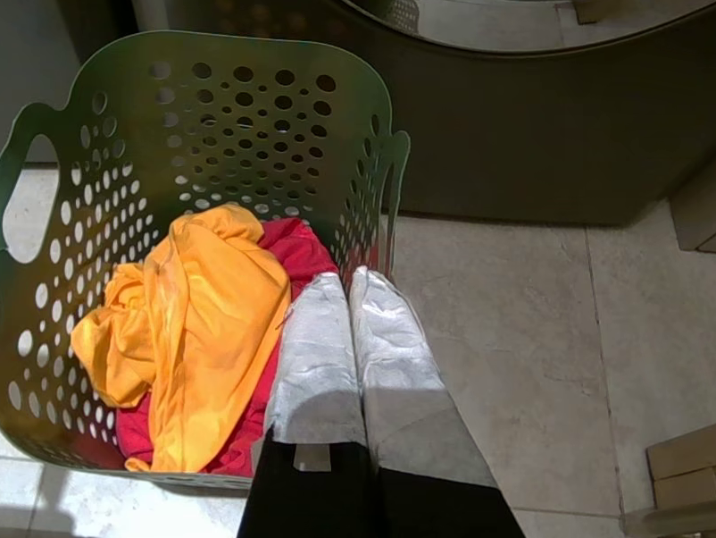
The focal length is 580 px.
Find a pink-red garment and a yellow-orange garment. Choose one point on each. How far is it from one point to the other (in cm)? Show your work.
Pink-red garment: pixel (291, 240), depth ≈ 66.5 cm
Yellow-orange garment: pixel (179, 334), depth ≈ 54.6 cm
Offset in the image plane ≈ 14.6 cm
Depth offset = 66.5 - 54.6 = 11.9 cm
Distance = sqrt(offset in the image plane^2 + depth offset^2) = sqrt(14.6^2 + 11.9^2) = 18.8 cm
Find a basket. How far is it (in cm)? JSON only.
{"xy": [208, 120], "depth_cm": 61.1}
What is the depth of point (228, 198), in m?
0.71
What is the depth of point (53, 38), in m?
0.61
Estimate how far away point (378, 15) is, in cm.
51.9
